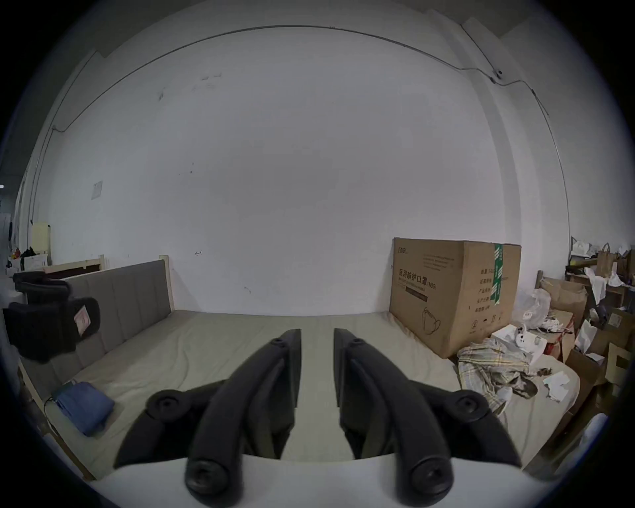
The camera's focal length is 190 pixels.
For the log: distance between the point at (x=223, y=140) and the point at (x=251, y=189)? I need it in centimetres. 42.6 centimetres
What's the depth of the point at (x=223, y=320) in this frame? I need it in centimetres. 97.0 centimetres
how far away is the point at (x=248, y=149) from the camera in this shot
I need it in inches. 40.0 inches
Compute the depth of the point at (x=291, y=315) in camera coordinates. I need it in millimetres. 1132 millimetres
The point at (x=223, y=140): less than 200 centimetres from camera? yes
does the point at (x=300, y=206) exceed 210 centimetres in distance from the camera no
